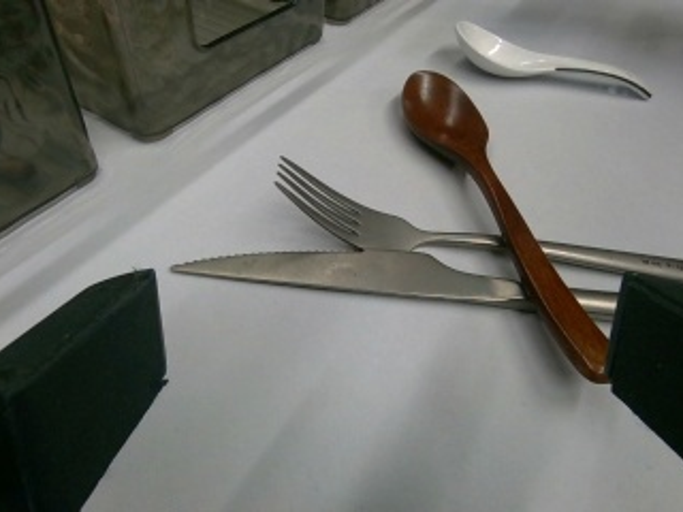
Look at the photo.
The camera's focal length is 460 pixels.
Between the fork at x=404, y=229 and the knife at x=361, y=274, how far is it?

About 3.1 cm apart.

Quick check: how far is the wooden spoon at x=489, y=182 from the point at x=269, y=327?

Looks like 11.0 cm.

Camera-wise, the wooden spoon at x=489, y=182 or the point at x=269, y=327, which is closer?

Should be the point at x=269, y=327.

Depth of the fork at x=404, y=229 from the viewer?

Around 19.1 cm.

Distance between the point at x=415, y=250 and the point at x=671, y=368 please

12.3 cm or so.

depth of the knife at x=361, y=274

That's 17.4 cm.

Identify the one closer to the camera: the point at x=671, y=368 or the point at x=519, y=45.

The point at x=671, y=368.

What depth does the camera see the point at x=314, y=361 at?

Approximately 15.3 cm.

